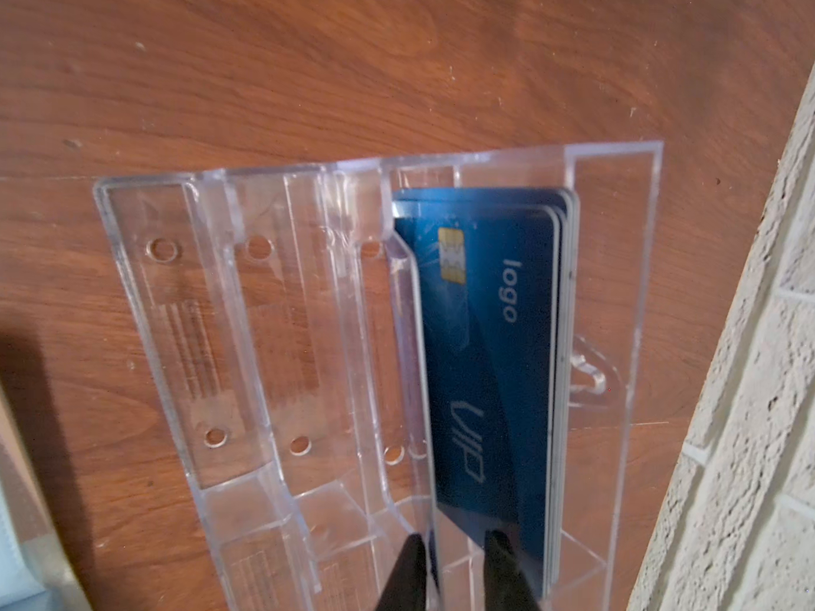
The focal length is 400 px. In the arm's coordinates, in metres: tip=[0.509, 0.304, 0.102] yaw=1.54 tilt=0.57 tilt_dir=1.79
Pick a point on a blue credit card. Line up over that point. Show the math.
Blue credit card: pixel (485, 251)
Where the gripper would land: (354, 405)
Offset right in the image ≈ 0.007 m
Offset up in the image ≈ 0.067 m
Image right, in the arm's axes = (cos(yaw), sin(yaw)) = (cos(1.54), sin(1.54)) = (0.031, 1.000)
Image up, in the arm's axes = (-sin(yaw), cos(yaw)) = (-1.000, 0.031)
Move = offset right * image right + offset up * image up = 0.007 * (0.031, 1.000) + 0.067 * (-1.000, 0.031) = (-0.067, 0.009) m
New position = tip + move = (0.509, 0.304) + (-0.067, 0.009) = (0.442, 0.313) m
Distance to move = sqrt((-0.067)^2 + 0.009^2) = 0.068 m
Lined up to begin with (within 0.02 m)? 0.068 >= 0.02, so no
